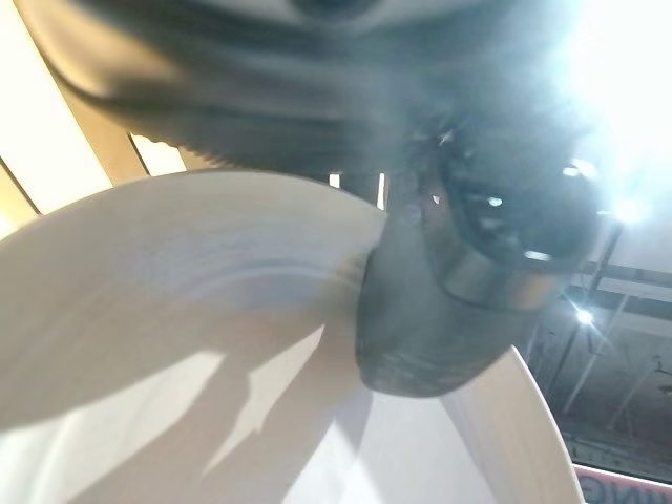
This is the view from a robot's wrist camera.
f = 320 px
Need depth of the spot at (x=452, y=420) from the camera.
142 mm
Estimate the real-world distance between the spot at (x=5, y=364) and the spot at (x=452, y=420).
164 mm
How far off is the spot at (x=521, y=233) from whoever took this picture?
84 mm
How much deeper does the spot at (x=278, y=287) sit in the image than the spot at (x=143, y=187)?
62 mm
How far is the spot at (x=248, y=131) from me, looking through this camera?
84 mm
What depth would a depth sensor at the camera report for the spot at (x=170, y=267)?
126 mm
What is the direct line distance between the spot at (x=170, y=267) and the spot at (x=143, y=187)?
61 mm
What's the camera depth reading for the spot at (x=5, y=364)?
97 mm
